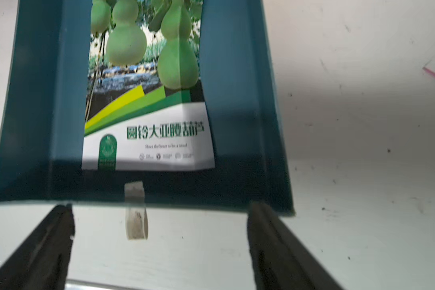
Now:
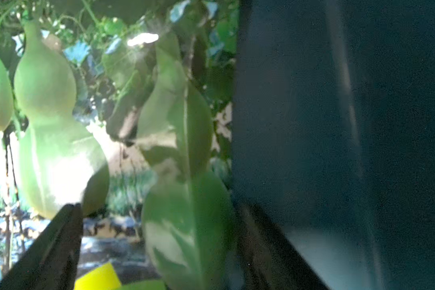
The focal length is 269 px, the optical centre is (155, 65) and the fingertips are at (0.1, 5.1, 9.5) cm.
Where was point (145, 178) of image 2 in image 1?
[161, 44]
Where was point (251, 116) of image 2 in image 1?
[208, 26]
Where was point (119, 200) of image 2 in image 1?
[149, 55]
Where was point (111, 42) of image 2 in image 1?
out of view
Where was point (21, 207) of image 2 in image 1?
[103, 64]
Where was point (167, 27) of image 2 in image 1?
out of view
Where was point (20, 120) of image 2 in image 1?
[112, 25]
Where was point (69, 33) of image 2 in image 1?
out of view
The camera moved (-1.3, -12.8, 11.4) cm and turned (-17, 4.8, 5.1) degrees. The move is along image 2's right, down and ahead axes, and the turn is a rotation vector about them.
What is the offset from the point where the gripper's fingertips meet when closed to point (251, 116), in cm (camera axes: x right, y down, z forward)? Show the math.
In image 1: (208, 26)
Lens distortion: small, but non-square pixels can throw off triangulation
Estimated depth: about 9.6 cm
Right of the camera = (x - centre x) * depth / focal length = (251 - 155) * 9.6 / 269 = 3.4 cm
Down from the camera = (y - centre y) * depth / focal length = (116 - 65) * 9.6 / 269 = 1.8 cm
From the fingertips = (right, down, depth) - fingertips = (3.4, 1.8, 9.6) - (0.1, 5.1, 9.5) = (3.3, -3.3, 0.1) cm
If I closed now, would that point be between the fingertips? no
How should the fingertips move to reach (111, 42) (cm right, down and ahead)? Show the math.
In image 1: out of view, so can't triangulate
Estimated depth: about 9.3 cm
Right of the camera = (x - centre x) * depth / focal length = (111 - 155) * 9.3 / 269 = -1.5 cm
Down from the camera = (y - centre y) * depth / focal length = (42 - 65) * 9.3 / 269 = -0.8 cm
From the fingertips = (right, down, depth) - fingertips = (-1.5, -0.8, 9.3) - (0.1, 5.1, 9.5) = (-1.6, -5.9, -0.2) cm
If I closed now, would that point be between the fingertips? no
